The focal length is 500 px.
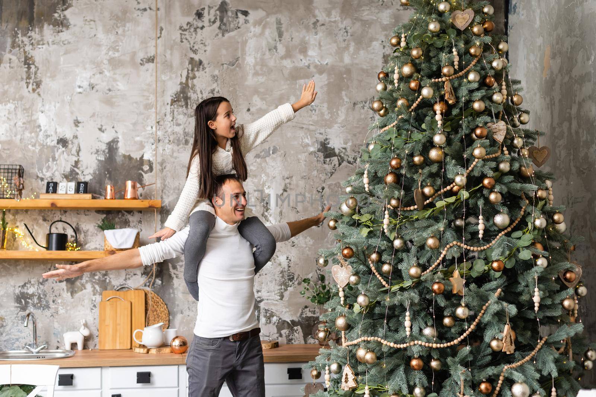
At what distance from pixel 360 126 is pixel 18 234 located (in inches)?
97.3

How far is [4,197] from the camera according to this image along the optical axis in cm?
329

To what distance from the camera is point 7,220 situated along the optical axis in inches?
134

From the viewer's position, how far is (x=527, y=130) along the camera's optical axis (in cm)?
210

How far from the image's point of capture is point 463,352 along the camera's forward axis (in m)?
1.80

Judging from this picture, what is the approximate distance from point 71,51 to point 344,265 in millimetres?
2636

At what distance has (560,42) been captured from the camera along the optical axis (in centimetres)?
284

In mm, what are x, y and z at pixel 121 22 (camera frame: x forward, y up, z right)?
(3510, 1247, -1243)

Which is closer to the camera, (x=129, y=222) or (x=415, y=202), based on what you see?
(x=415, y=202)

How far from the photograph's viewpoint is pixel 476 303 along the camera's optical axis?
1.80m

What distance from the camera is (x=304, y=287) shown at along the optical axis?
3451 millimetres

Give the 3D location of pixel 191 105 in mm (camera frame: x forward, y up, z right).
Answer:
(3502, 656, -749)

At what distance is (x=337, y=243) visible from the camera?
2.10 m

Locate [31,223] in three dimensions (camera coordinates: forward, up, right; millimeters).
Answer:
(3414, -171, -1831)

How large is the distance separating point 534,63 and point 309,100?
5.32ft

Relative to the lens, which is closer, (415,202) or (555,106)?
(415,202)

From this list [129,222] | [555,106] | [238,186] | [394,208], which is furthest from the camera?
[129,222]

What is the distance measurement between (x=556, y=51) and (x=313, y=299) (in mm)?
2100

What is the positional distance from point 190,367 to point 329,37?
2421 mm

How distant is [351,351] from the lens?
6.60 ft

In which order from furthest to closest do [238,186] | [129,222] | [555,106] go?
[129,222] → [555,106] → [238,186]

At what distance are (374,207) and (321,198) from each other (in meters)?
1.47

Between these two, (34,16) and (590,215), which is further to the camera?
(34,16)
